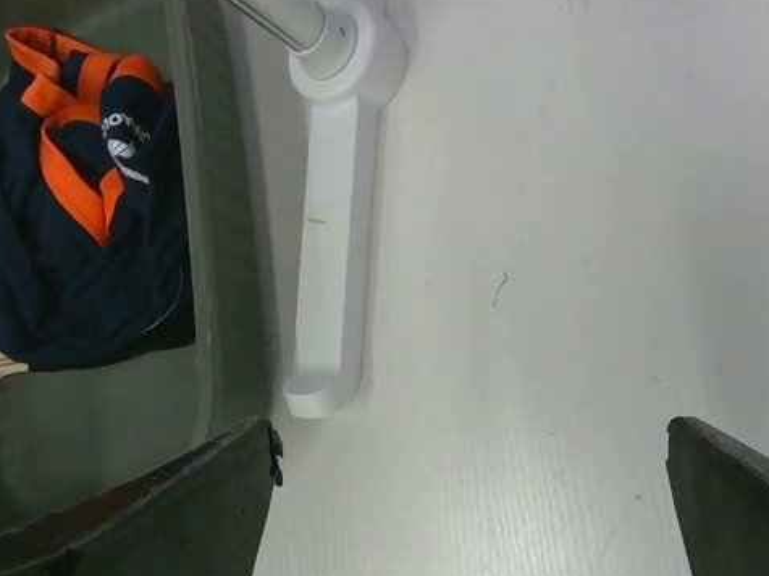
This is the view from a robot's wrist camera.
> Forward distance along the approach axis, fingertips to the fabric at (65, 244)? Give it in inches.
About 8.2 inches, forward only.
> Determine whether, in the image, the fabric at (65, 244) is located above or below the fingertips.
In the image, the fabric at (65, 244) is above the fingertips.
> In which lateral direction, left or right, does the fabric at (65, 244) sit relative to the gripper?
It's left for the fabric at (65, 244).
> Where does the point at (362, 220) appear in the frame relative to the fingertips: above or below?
The point at (362, 220) appears above the fingertips in the frame.
